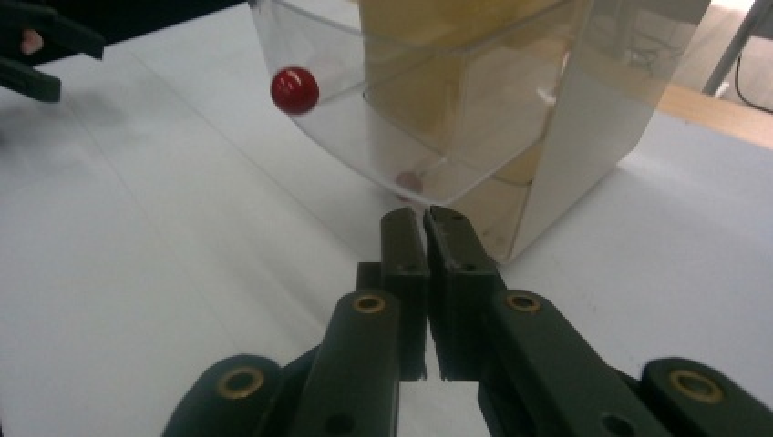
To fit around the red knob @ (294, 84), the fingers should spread 16 mm.
